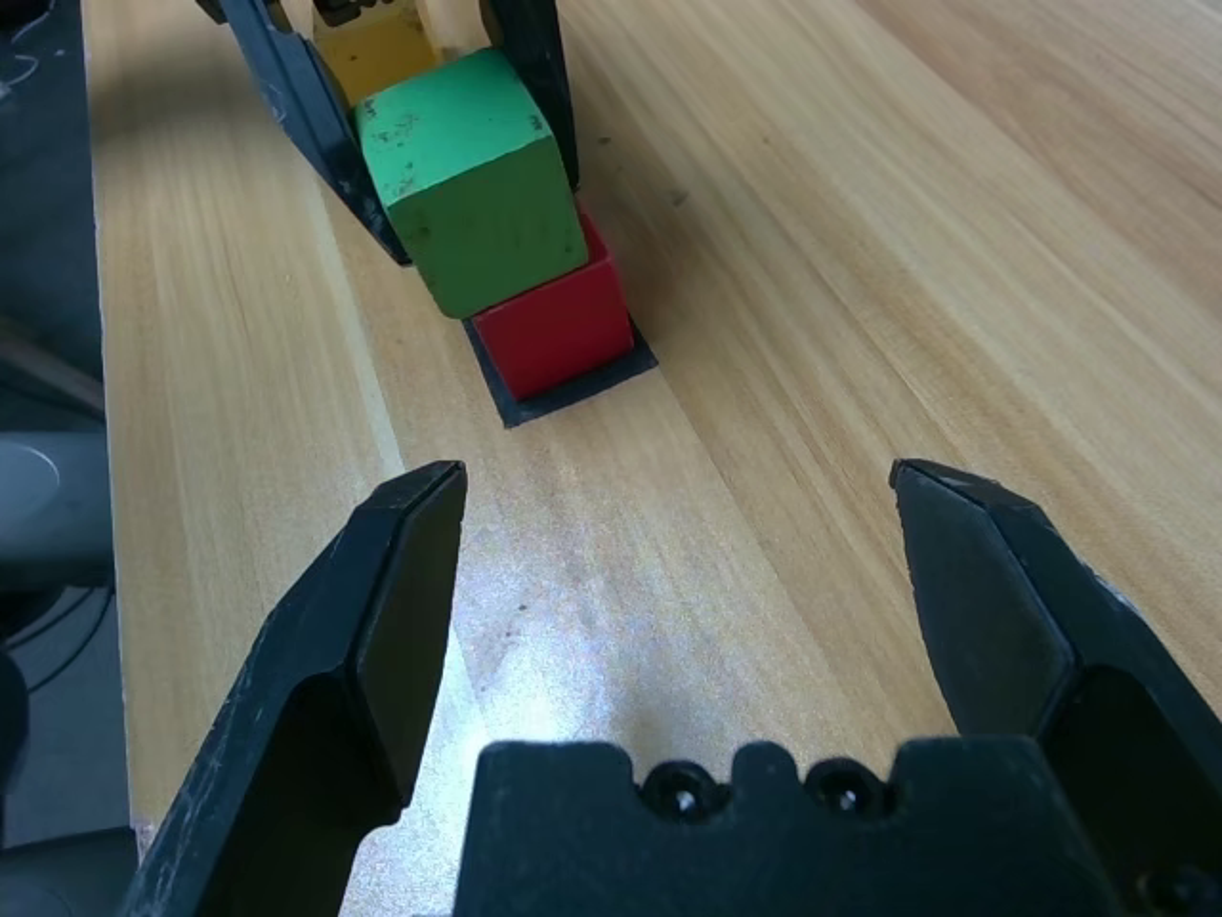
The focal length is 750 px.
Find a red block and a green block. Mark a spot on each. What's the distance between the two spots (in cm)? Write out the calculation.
Red block: at (566, 325), depth ≈ 20.2 cm
Green block: at (461, 151), depth ≈ 16.2 cm
Offset in the image plane ≈ 3.7 cm
Depth offset = 20.2 − 16.2 = 4.0 cm
Straight-line distance = √(offset in the image plane² + depth offset²) = √(3.7² + 4.0²) = 5.4 cm
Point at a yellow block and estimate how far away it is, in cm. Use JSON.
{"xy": [379, 48], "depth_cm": 27.6}
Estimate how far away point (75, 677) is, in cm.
99.0
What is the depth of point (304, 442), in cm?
22.5
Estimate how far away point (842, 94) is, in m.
0.264
